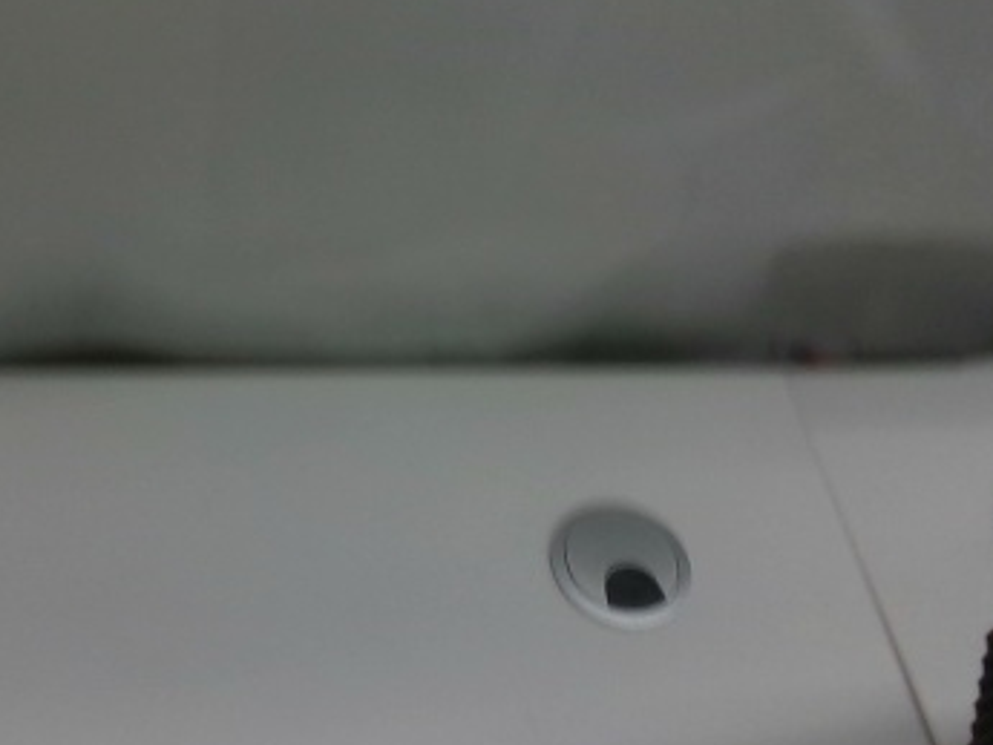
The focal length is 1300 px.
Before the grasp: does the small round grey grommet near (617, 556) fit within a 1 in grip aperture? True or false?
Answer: False
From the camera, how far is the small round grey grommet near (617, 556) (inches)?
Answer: The camera is 20.4 in from the small round grey grommet near (617, 556).
